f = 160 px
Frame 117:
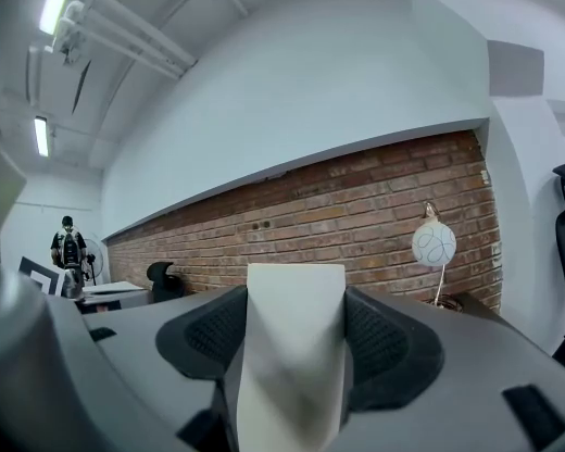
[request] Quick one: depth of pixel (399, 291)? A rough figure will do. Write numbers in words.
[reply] Five hundred fifty-five millimetres
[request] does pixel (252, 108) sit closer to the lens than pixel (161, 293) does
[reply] Yes
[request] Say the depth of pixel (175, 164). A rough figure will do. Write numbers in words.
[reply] Nine hundred ninety-five millimetres
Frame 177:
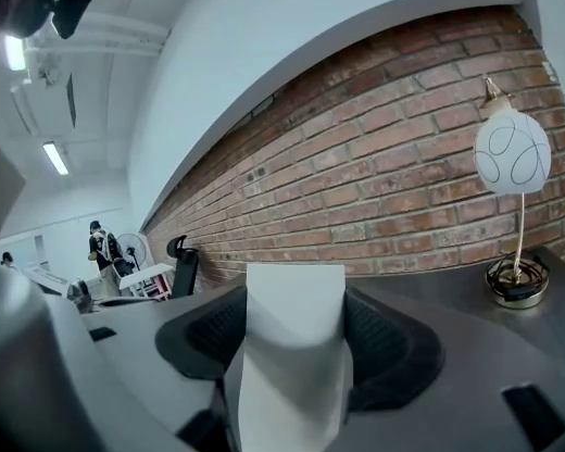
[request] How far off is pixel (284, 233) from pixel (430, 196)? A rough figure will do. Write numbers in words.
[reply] Four hundred ninety-eight millimetres
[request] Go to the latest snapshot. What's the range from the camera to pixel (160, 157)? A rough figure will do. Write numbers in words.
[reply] One thousand fourteen millimetres
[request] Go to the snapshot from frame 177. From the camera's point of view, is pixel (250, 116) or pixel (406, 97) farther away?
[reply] Pixel (250, 116)
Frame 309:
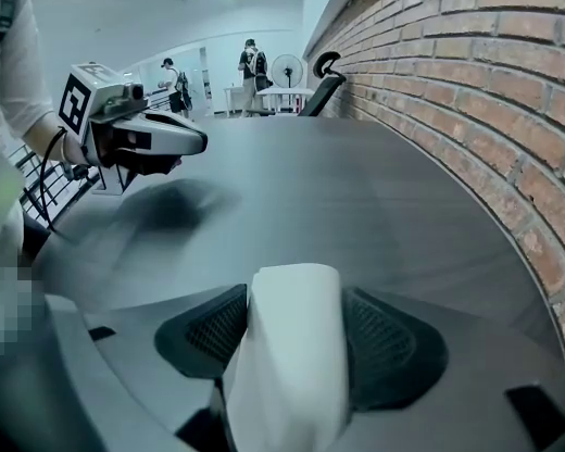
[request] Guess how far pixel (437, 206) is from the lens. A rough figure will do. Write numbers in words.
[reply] One hundred seventy-four millimetres
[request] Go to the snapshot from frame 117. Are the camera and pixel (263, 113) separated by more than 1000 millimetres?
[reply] No
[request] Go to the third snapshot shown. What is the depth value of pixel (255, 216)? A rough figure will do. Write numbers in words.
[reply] One hundred seventy-nine millimetres
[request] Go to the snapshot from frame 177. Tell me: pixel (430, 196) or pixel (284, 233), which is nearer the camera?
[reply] Pixel (430, 196)
